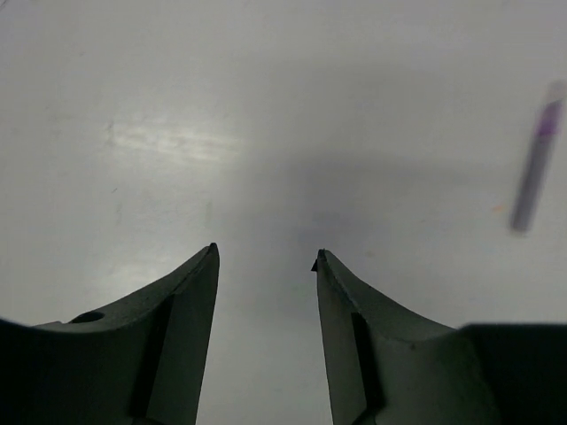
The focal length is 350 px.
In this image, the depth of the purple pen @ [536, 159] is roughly 278 millimetres.
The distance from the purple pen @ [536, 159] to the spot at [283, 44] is 222 millimetres.
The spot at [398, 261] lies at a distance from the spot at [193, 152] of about 178 millimetres.
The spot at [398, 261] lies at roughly 276 millimetres from the camera.
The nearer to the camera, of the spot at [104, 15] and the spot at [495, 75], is the spot at [104, 15].
